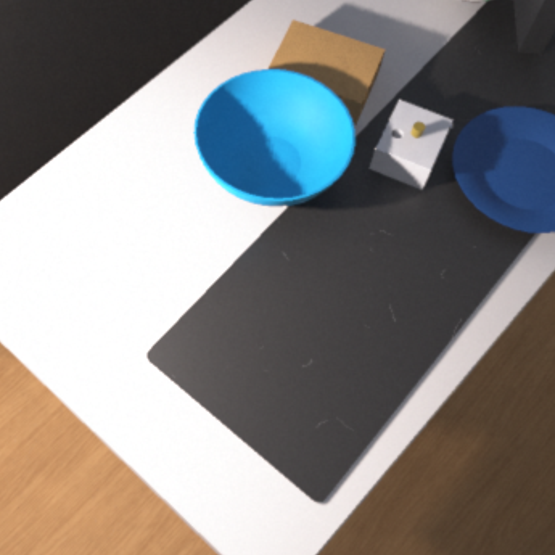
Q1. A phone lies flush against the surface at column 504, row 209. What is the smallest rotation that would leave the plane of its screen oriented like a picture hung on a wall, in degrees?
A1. 71°

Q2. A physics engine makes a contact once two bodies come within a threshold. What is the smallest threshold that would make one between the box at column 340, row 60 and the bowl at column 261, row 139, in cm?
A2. 1.1 centimetres

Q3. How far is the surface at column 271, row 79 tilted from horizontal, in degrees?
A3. 71°

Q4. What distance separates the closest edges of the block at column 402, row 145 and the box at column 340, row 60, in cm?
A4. 3.6 centimetres

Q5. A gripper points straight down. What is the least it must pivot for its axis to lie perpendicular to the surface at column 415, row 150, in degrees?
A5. 0°

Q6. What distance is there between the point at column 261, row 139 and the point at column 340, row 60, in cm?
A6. 13.3 centimetres

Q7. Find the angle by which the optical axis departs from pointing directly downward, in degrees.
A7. 27°

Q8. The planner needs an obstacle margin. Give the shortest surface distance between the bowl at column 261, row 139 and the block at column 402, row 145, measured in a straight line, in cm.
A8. 3.0 centimetres

